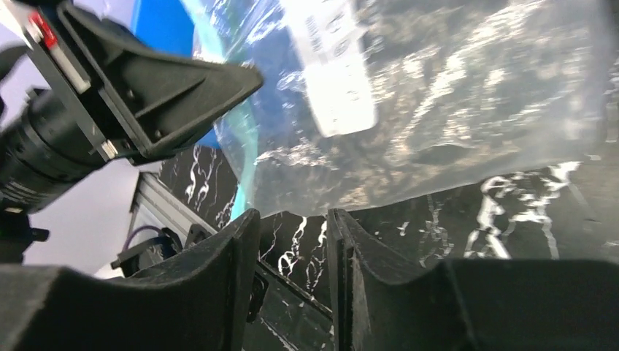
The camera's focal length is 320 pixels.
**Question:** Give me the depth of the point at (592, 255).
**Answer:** 0.248 m

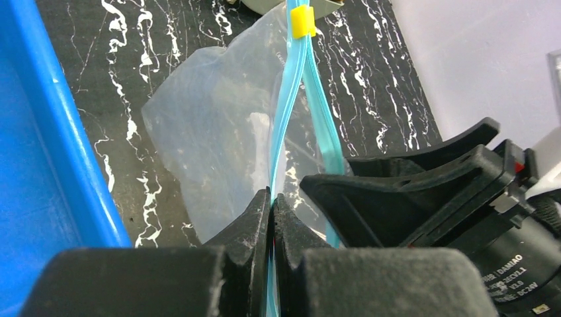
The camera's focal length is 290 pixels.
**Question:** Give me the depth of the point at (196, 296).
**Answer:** 0.031 m

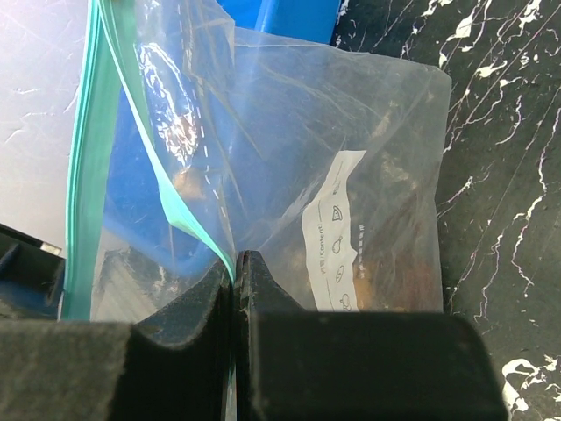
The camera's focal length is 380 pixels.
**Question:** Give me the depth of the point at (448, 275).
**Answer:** 0.319 m

